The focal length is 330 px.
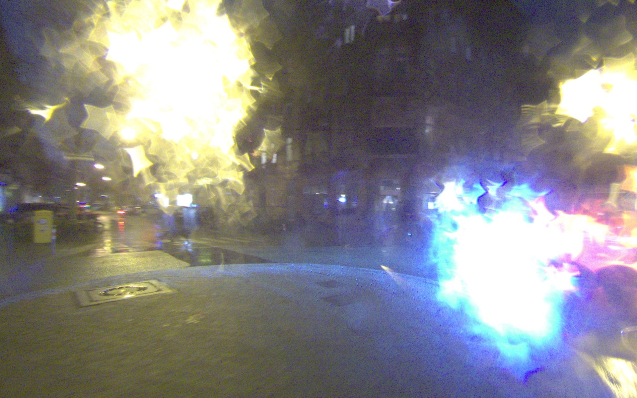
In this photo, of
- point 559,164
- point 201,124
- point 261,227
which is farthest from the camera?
point 201,124

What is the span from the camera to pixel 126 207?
53.1 m

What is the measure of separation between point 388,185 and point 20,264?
17.5m

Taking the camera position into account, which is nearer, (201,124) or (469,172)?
(469,172)

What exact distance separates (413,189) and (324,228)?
6101 millimetres

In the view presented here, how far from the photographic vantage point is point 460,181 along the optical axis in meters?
24.3

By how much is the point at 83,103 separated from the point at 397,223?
17.2 metres

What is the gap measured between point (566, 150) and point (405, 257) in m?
40.0

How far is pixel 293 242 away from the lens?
13853 mm

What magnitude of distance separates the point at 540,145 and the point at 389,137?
24.2 metres

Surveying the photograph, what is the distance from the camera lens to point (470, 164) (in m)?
24.9

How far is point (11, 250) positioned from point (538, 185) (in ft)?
134

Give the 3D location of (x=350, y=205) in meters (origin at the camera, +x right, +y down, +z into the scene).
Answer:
(2.22, 0.28, 24.70)

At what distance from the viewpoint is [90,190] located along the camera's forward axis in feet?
54.5

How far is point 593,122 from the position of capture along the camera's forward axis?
4879cm

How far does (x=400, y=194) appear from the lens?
67.6 ft

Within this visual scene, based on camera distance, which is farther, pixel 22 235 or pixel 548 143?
pixel 548 143

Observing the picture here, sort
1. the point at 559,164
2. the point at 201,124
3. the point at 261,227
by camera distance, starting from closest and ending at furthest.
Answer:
the point at 261,227
the point at 559,164
the point at 201,124

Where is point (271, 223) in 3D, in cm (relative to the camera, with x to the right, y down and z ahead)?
(-309, 136, 2057)

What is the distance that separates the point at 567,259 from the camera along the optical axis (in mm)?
7653

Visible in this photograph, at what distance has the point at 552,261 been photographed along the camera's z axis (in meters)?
9.41

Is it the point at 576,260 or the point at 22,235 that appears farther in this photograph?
the point at 22,235

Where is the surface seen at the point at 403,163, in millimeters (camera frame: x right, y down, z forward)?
(5208, -2332, 20556)
